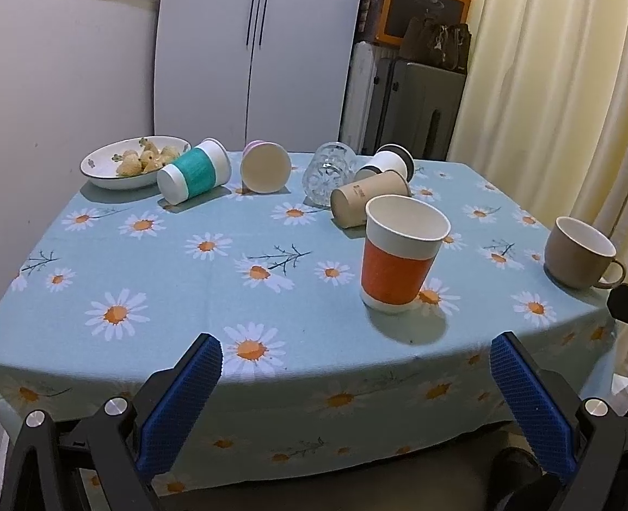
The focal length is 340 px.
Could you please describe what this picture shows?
A two-fingered gripper faces a table with a floral cloth, on which there are upright and overturned cups, a mug, a glass and a bowl of food.
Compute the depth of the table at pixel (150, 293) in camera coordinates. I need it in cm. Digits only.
29.6
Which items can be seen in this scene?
Several cups, a mug, a clear glass and a bowl of food are on a table, with a cabinet, a suitcase and a curtain behind.
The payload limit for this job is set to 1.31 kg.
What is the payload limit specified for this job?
1.31 kg
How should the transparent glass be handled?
Gently, with a light grip.
